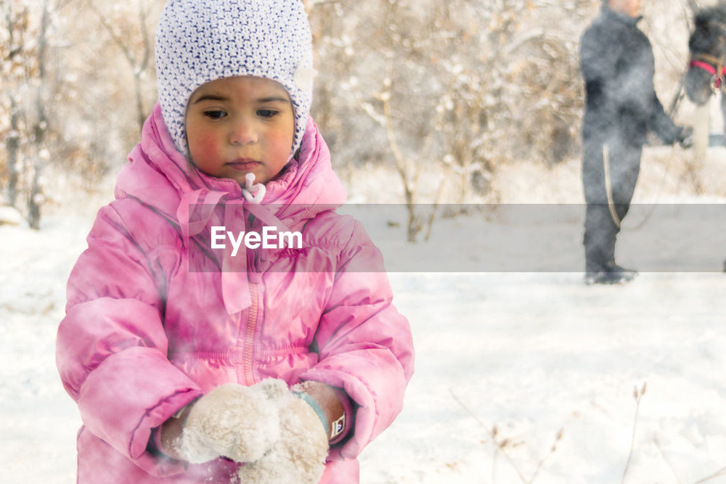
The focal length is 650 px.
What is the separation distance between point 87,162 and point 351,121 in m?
4.55

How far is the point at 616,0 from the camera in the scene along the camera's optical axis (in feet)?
13.5

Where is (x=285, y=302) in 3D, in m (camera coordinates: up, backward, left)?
(-0.09, -1.00, 0.12)

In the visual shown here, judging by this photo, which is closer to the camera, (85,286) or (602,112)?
(85,286)

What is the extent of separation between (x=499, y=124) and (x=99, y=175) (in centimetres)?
585

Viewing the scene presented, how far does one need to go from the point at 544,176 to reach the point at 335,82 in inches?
133

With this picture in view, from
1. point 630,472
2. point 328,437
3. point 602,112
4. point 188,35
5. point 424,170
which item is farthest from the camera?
point 424,170

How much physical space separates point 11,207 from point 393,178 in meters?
5.09

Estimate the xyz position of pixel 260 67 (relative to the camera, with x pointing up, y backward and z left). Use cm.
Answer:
(27, -101, 16)

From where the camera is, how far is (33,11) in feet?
20.1

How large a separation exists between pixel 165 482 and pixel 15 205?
257 inches

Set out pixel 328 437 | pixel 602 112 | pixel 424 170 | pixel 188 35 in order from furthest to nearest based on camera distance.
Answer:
1. pixel 424 170
2. pixel 602 112
3. pixel 188 35
4. pixel 328 437

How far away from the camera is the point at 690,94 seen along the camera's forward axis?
4460mm

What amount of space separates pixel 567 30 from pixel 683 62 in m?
1.91

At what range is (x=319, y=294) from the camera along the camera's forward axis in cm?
103

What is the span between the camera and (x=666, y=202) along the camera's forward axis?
8.40 metres

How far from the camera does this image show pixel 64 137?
29.6ft

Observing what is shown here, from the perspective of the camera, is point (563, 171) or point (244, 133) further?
point (563, 171)

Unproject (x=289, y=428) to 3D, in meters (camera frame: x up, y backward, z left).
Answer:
(-0.23, -0.79, 0.09)

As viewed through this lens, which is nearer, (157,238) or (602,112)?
(157,238)

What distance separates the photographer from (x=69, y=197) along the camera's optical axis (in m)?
8.13

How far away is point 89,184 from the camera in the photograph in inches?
349

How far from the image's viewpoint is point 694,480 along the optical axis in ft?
6.16
